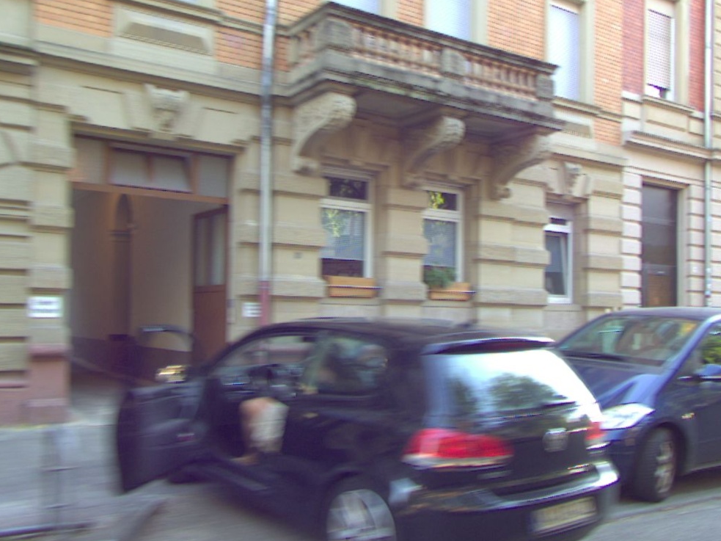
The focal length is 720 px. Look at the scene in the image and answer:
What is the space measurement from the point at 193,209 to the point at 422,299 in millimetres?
3848

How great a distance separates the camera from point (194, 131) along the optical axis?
31.1 feet

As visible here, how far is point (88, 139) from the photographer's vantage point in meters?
9.04

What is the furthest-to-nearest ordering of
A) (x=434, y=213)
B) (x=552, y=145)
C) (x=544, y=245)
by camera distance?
(x=544, y=245) > (x=552, y=145) > (x=434, y=213)

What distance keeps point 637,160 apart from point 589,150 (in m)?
1.79

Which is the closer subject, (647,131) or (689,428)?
(689,428)

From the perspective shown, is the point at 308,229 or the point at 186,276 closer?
the point at 308,229

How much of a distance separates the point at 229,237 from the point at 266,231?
539 millimetres

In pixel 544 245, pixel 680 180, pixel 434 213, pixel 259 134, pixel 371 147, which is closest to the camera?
pixel 259 134

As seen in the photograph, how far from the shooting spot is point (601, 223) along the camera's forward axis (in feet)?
46.8

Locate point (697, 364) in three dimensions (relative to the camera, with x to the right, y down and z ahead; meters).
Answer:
(2.90, 0.79, 6.48)

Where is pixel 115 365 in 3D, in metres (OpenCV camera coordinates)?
(-4.96, 1.85, 14.19)

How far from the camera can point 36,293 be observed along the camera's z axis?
325 inches

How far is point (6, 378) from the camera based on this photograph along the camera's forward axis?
26.2 feet

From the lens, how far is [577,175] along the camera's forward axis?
551 inches

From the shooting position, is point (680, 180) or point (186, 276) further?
point (680, 180)

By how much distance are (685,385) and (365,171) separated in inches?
239

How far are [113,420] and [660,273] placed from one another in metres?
12.1

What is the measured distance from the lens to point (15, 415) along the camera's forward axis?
7953mm

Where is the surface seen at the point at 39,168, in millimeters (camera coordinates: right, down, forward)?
(-3814, -1167, 8324)

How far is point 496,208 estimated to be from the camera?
40.7 feet

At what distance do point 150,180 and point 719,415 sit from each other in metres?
7.05

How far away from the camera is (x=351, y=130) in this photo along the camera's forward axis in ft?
35.0
